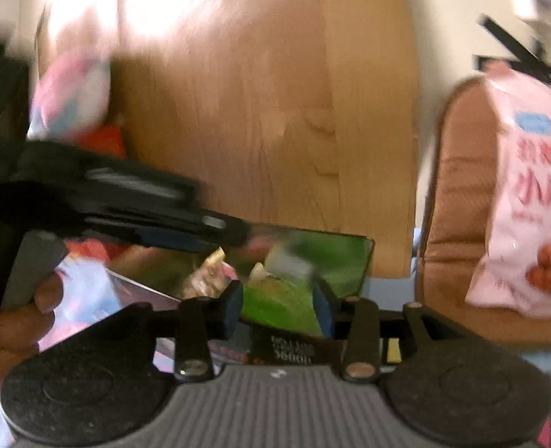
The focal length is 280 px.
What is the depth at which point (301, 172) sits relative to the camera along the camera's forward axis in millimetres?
327

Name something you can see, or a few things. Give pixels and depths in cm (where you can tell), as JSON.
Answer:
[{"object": "brown chair", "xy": [462, 204], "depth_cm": 26.6}, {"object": "pink snack bag", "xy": [538, 189]}, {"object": "box", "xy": [356, 268], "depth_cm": 19.6}]

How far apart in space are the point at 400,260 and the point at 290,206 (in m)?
0.154

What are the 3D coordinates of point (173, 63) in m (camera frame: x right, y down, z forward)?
(-0.131, -0.205, 0.303)

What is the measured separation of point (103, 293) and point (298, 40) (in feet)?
1.237

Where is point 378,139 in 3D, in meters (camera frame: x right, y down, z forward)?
(0.109, -0.089, 0.275)

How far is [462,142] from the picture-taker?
24.0cm

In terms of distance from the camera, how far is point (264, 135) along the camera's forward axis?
0.315m

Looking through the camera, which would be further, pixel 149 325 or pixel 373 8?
pixel 373 8

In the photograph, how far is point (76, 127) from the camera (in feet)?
0.989

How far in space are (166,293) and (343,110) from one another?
23.7cm

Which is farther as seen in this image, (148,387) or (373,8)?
(373,8)

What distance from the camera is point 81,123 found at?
12.07 inches

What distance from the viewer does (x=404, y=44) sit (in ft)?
0.696

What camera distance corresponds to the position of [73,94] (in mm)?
273

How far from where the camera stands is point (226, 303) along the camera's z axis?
10.2 centimetres

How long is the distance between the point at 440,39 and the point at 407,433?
1.058 feet

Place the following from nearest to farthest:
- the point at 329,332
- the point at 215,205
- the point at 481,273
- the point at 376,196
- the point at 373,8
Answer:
1. the point at 329,332
2. the point at 373,8
3. the point at 481,273
4. the point at 376,196
5. the point at 215,205
